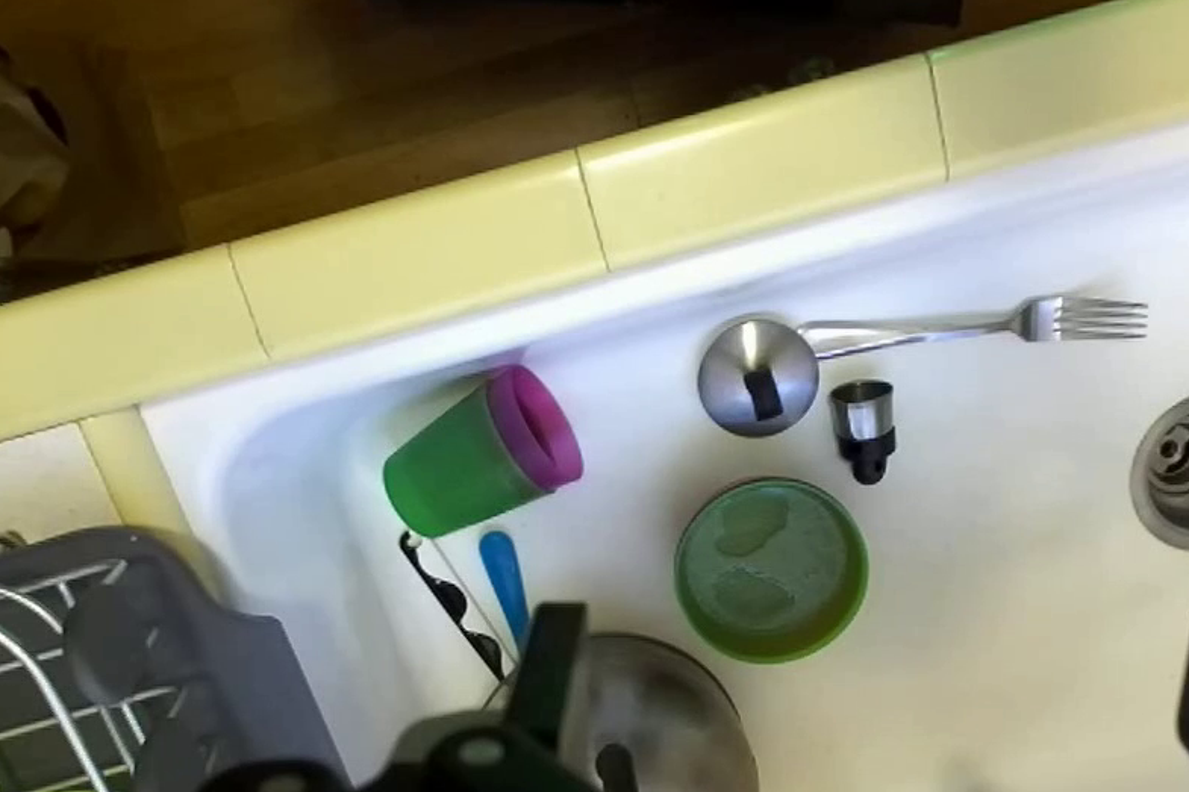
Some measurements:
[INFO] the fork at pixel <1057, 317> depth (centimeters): 66.6
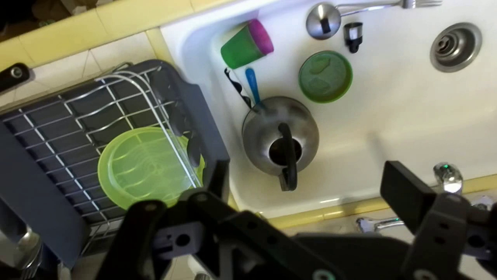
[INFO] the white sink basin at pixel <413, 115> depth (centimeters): 71.8
